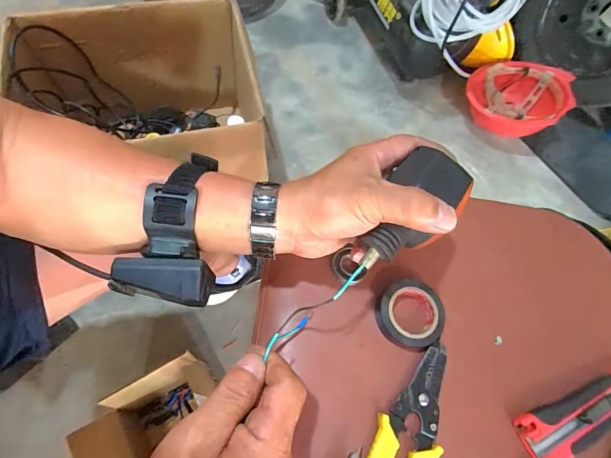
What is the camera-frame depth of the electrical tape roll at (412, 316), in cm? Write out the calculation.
Opposite edges: (409, 278), (409, 349)
Actual size parallel to the image plane: about 6.2 cm
Apparent size = 349 - 278 = 71 px
Focal length: about 370 px
Distance = focal length * actual size / apparent size = 370 * 6.2 / 71 = 32.3 cm
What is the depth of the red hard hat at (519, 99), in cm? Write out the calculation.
Opposite edges: (466, 97), (574, 97)
Actual size parallel to the image plane: about 28.6 cm
Apparent size = 574 - 466 = 108 px
Distance = focal length * actual size / apparent size = 370 * 28.6 / 108 = 98.0 cm
